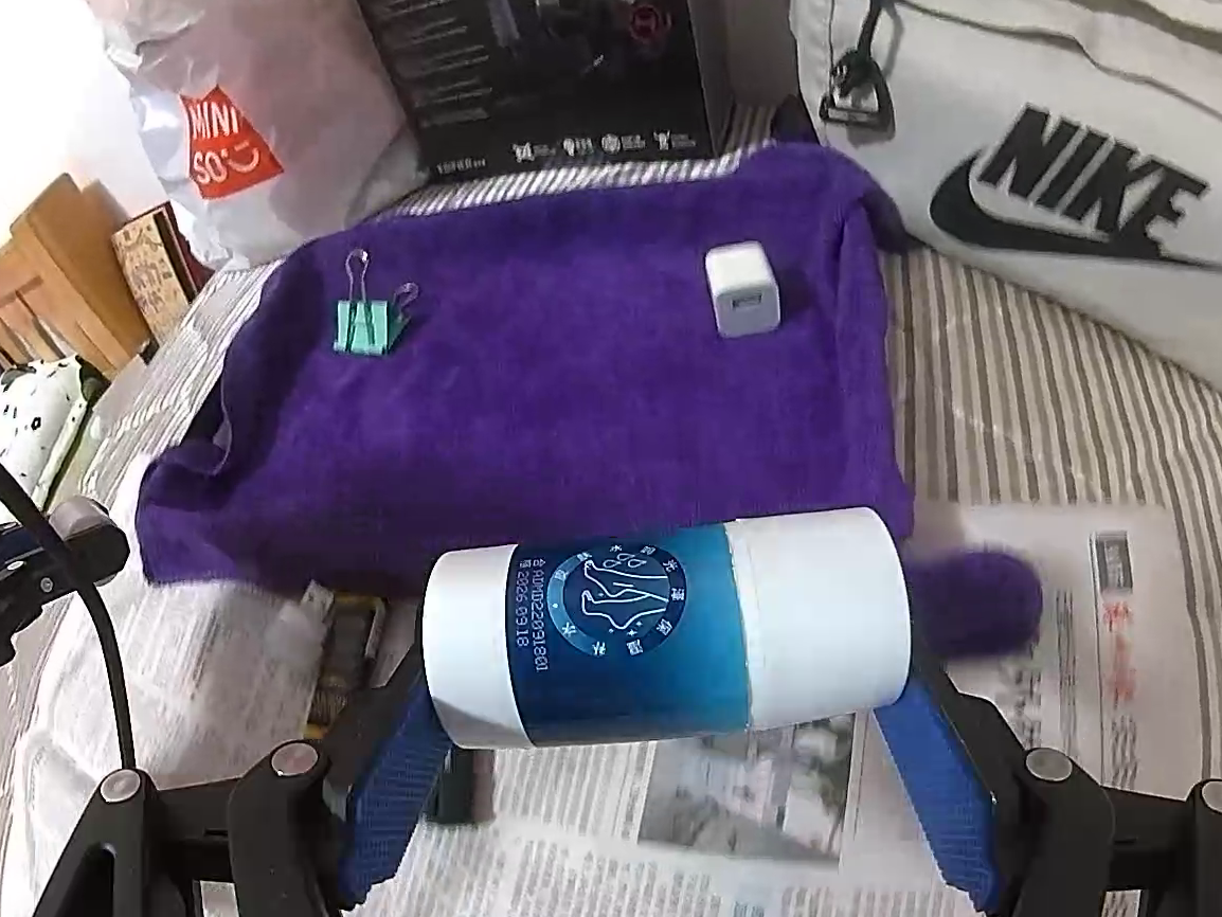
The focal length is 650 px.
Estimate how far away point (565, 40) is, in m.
0.322
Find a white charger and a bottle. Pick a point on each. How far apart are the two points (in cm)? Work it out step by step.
White charger: pixel (739, 272), depth ≈ 26.2 cm
Bottle: pixel (739, 626), depth ≈ 9.3 cm
Gap in the image plane ≈ 10.3 cm
Depth gap = 26.2 − 9.3 = 16.9 cm
Distance = √(gap in the image plane² + depth gap²) = √(10.3² + 16.9²) = 19.8 cm
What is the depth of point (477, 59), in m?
0.338
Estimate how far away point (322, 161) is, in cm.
36.3
